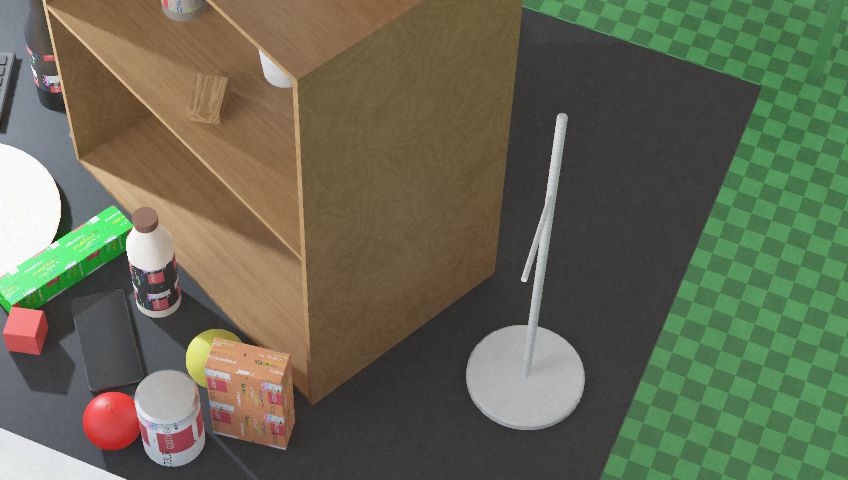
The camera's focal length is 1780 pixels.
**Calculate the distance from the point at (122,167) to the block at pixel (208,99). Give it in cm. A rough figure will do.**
39 cm

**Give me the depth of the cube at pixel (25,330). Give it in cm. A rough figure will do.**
219 cm

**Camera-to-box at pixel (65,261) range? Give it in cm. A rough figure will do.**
225 cm

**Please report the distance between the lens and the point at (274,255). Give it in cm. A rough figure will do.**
230 cm

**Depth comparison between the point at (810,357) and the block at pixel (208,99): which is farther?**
The point at (810,357)

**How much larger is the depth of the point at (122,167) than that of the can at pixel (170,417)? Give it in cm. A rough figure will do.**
33 cm

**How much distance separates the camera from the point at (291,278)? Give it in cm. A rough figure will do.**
228 cm

